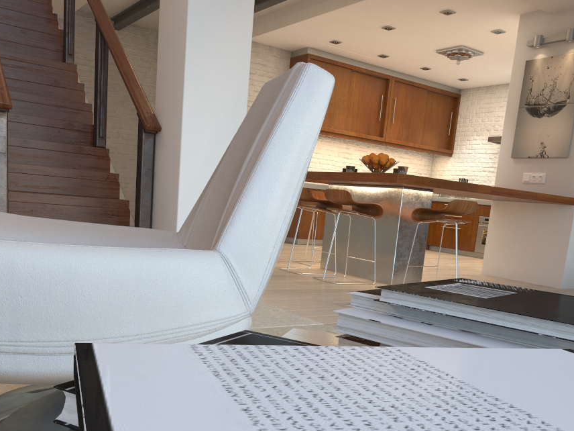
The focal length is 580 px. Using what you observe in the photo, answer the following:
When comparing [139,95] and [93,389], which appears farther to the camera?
[139,95]

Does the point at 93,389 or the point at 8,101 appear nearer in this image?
the point at 93,389

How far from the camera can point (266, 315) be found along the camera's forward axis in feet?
10.6

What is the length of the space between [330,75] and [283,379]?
1.38 meters

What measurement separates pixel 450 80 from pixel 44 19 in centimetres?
645

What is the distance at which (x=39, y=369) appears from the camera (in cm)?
110

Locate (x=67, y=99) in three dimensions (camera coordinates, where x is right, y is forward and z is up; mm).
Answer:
(-1916, 5351, 995)

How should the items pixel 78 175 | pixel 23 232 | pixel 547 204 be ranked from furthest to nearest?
pixel 547 204 → pixel 78 175 → pixel 23 232

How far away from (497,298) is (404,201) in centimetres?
463

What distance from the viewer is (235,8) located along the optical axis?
3.87 m

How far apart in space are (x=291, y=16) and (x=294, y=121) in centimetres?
678

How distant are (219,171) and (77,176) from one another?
2.93 m

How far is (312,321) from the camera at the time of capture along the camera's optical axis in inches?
126

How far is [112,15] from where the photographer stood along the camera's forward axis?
29.8 feet

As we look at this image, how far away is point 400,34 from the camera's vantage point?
7.85 metres

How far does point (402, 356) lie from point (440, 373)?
31 mm

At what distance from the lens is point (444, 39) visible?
7872 mm

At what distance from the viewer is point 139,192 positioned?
4017 millimetres

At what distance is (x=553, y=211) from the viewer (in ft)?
20.1

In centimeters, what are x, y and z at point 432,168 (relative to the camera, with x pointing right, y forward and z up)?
(271, 1113, 84)

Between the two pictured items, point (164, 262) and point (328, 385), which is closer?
point (328, 385)

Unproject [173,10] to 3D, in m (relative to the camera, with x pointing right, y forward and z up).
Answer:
(-0.70, 3.87, 1.24)

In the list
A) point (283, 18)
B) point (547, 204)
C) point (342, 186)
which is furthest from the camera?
point (283, 18)
